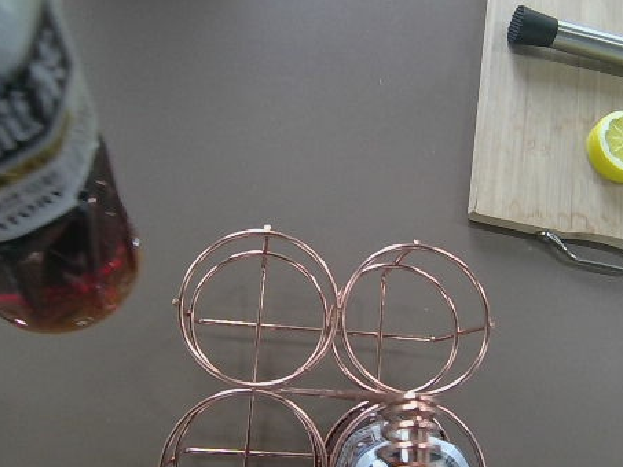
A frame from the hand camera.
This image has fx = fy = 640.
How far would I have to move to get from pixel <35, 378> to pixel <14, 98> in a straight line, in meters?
About 0.324 meters.
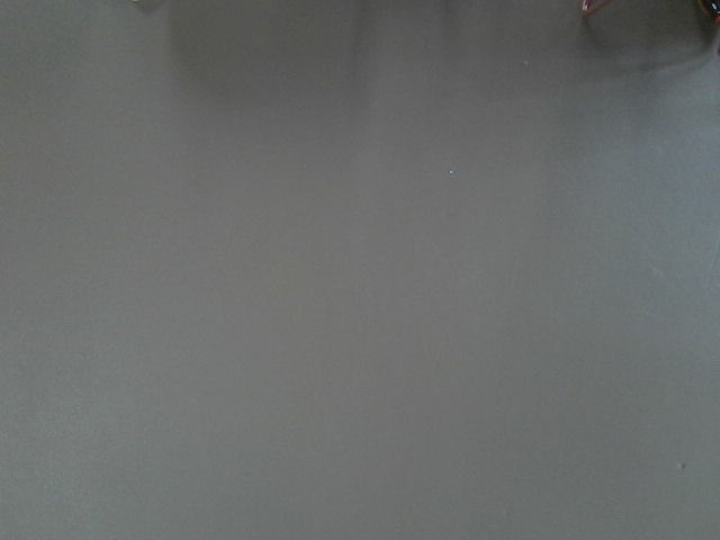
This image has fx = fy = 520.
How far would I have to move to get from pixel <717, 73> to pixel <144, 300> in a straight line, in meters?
About 0.378 meters.
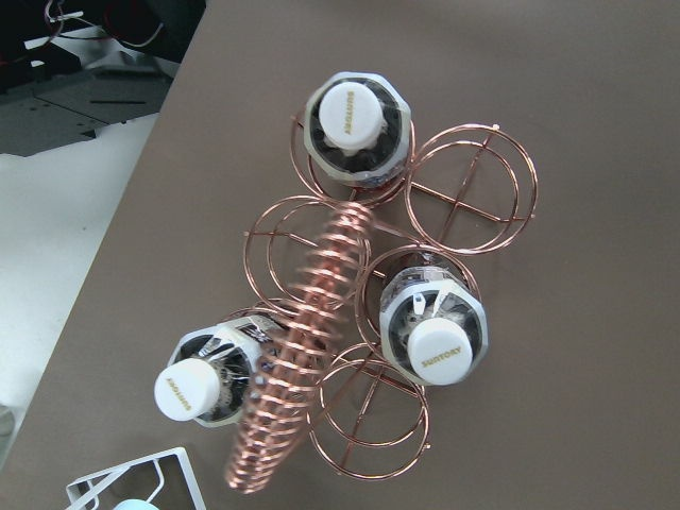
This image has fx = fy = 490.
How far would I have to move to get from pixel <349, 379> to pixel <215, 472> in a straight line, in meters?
About 0.160 meters.
